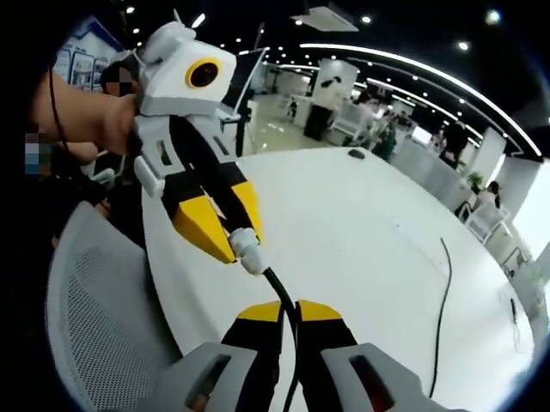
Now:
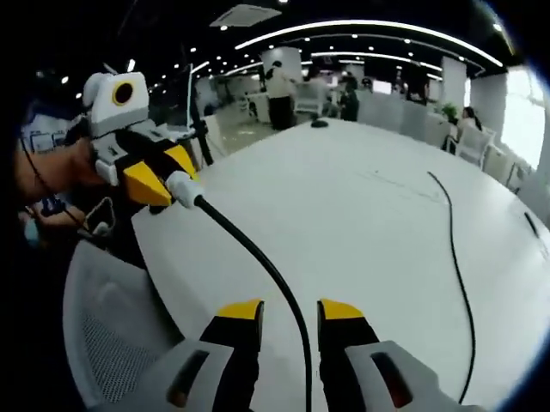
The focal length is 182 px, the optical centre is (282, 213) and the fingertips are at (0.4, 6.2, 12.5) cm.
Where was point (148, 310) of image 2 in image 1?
[139, 298]
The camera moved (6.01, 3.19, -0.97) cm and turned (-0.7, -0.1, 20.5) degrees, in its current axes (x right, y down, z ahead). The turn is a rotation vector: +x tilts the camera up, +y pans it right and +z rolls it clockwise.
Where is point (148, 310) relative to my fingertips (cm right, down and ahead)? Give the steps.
Match in image 1: (139, 298)
Lens distortion: too large to triangulate
Depth by eye ≈ 21.3 cm
Right of the camera ≈ -22.9 cm
Down from the camera ≈ 16.6 cm
From the fingertips = (right, down, depth) - fingertips = (-22.9, 16.6, 21.3) - (0.4, 6.2, 12.5) = (-23.3, 10.4, 8.8) cm
Between the fingers? no
